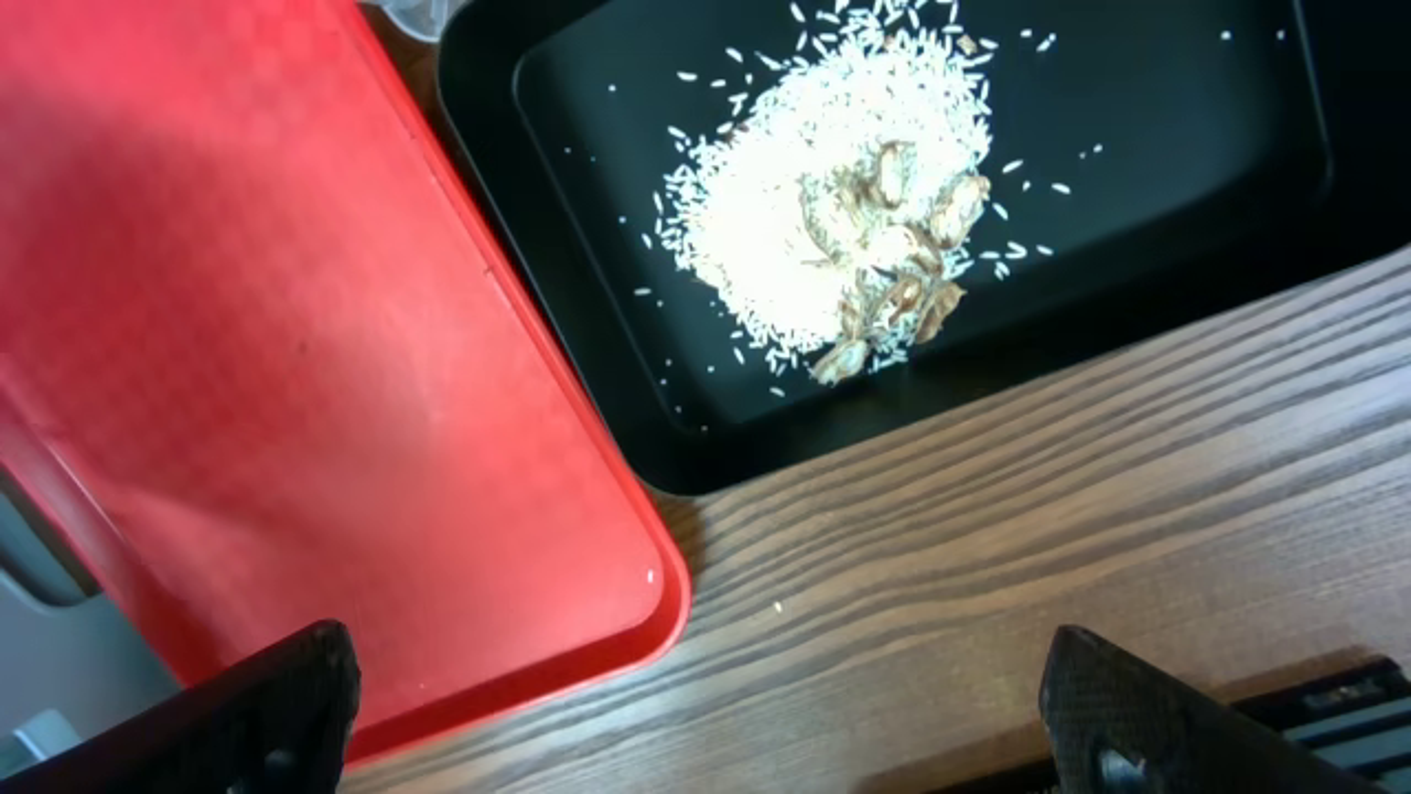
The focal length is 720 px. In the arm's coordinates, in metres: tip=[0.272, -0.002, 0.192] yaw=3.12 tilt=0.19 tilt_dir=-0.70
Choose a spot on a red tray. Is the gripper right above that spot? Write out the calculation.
Red tray: pixel (305, 448)
Going straight down, the gripper lands at: (775, 330)
Error right in the image ≈ -0.222 m
Error up in the image ≈ -0.068 m
Image right, in the arm's axes = (cos(yaw), sin(yaw)) = (cos(3.12), sin(3.12)) = (-1.000, 0.022)
Image up, in the arm's axes = (-sin(yaw), cos(yaw)) = (-0.022, -1.000)
Move = error right × image right + error up × image up = -0.222 × (-1.000, 0.022) + (-0.068) × (-0.022, -1.000) = (0.223, 0.063) m
New position = tip + move = (0.272, -0.002) + (0.223, 0.063) = (0.495, 0.061) m
Length of the move = √(0.223² + 0.063²) = 0.232 m
Lined up (within 0.02 m)? 0.232 ≥ 0.02, so no
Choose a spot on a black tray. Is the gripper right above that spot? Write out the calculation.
Black tray: pixel (1237, 197)
Going straight down, the gripper lands at: (775, 330)
Error right in the image ≈ 0.156 m
Error up in the image ≈ 0.052 m
Image right, in the arm's axes = (cos(yaw), sin(yaw)) = (cos(3.12), sin(3.12)) = (-1.000, 0.022)
Image up, in the arm's axes = (-sin(yaw), cos(yaw)) = (-0.022, -1.000)
Move = error right × image right + error up × image up = 0.156 × (-1.000, 0.022) + 0.052 × (-0.022, -1.000) = (-0.157, -0.049) m
New position = tip + move = (0.272, -0.002) + (-0.157, -0.049) = (0.115, -0.051) m
Length of the move = √((-0.157)² + (-0.049)²) = 0.164 m
Lined up (within 0.02 m)? 0.164 ≥ 0.02, so no
